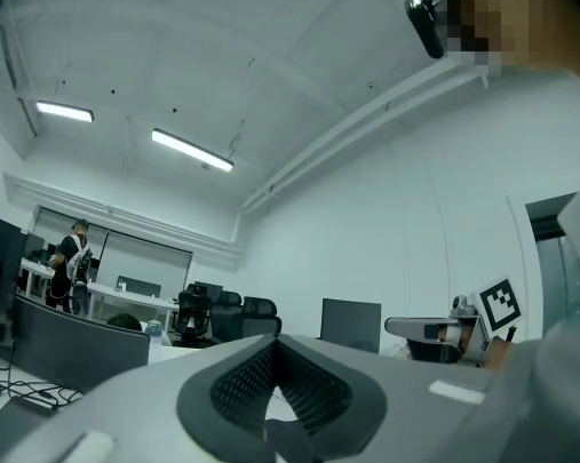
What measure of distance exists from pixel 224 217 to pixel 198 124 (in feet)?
6.247

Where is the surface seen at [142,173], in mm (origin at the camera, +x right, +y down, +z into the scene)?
(-2812, -1216, 2611)

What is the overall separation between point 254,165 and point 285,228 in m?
1.283

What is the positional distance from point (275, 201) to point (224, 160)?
130.9cm

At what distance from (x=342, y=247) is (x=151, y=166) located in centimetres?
374.6

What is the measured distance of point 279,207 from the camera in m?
3.066

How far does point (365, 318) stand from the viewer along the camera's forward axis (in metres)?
0.850

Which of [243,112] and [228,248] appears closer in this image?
[243,112]

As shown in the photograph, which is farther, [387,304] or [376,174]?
[376,174]

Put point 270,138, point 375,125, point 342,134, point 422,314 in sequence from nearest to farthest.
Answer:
point 422,314 < point 375,125 < point 342,134 < point 270,138

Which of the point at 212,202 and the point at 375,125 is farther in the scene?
the point at 212,202

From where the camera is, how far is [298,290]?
2.006 m

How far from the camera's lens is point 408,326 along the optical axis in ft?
0.619

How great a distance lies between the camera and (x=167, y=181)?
291.7 centimetres

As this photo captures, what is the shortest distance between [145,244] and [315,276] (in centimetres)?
319.3

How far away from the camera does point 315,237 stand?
6.931 feet

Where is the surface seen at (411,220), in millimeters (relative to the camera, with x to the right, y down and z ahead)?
(981, -108, 1269)

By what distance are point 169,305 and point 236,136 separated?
288.2 cm

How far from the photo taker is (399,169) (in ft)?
4.857

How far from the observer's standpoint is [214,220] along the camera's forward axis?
3389mm

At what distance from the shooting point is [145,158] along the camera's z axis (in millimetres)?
2647

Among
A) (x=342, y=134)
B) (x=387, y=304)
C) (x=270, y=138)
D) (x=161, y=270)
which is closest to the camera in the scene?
(x=387, y=304)

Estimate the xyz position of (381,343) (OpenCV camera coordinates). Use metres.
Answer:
(0.712, 0.824, 1.076)
